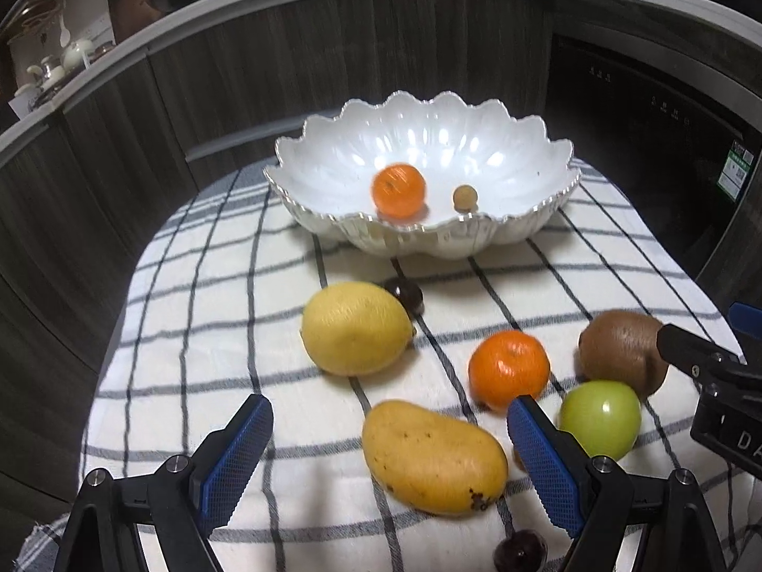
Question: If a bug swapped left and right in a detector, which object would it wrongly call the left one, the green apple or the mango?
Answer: The green apple.

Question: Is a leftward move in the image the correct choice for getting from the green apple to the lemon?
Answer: Yes.

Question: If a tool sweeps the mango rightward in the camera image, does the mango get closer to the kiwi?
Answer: Yes.

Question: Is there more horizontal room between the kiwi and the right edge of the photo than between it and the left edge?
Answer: No.

